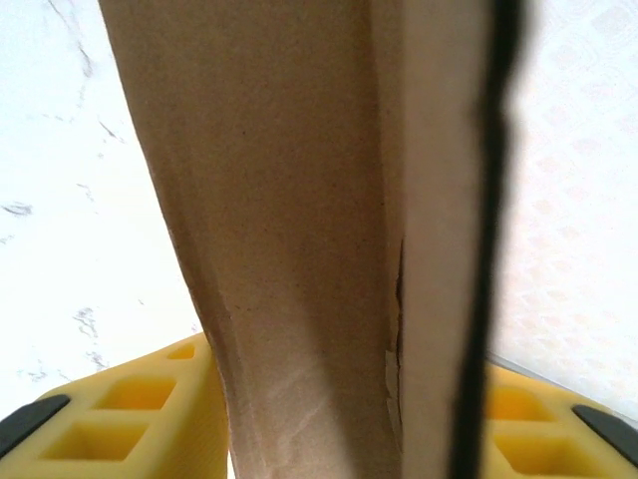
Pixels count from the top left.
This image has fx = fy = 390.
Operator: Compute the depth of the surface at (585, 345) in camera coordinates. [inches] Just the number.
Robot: 24.1
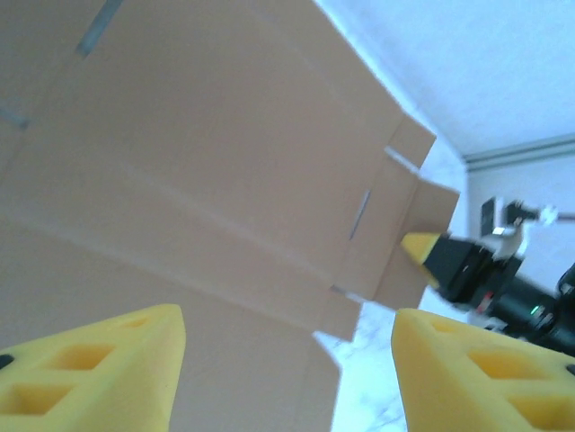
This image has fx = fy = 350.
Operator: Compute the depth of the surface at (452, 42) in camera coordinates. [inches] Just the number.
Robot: 19.7
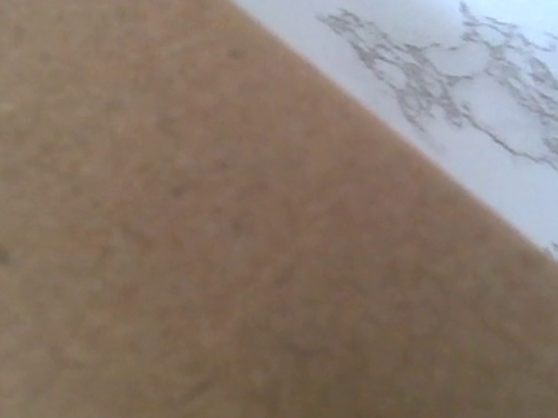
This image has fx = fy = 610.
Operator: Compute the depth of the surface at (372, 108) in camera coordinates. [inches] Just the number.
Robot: 8.6
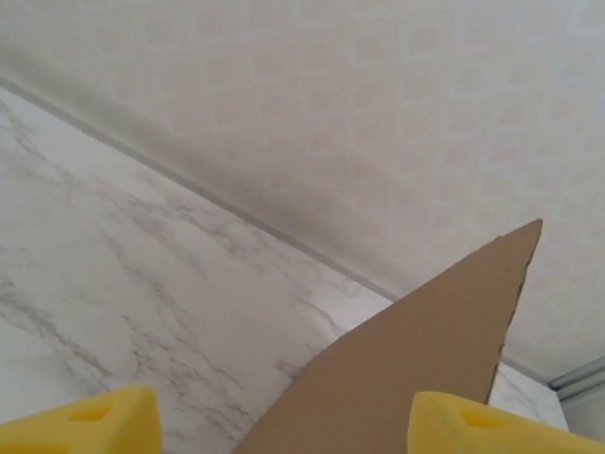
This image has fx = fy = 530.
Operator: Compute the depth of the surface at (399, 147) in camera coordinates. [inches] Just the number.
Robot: 22.3
